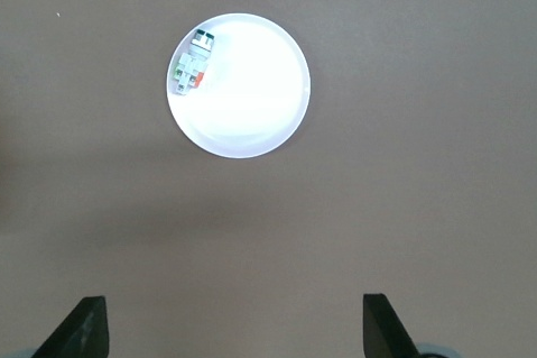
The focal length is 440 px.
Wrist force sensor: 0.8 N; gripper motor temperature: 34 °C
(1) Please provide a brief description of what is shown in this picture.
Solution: A small object with white, green and orange-red parts lies at the left edge of a round white plate on a plain grey-brown surface, with two dark gripper fingers visible at the bottom of the picture.
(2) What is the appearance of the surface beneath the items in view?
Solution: The surface is plain, smooth and grey-brown.
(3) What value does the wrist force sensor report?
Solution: 0.8 N
(4) For the fingers to point straight at the point at (261, 116), how much horizontal and vertical travel is needed?
Solution: Shift 0.012 meters right and 0.050 meters up.
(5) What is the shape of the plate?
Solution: Round
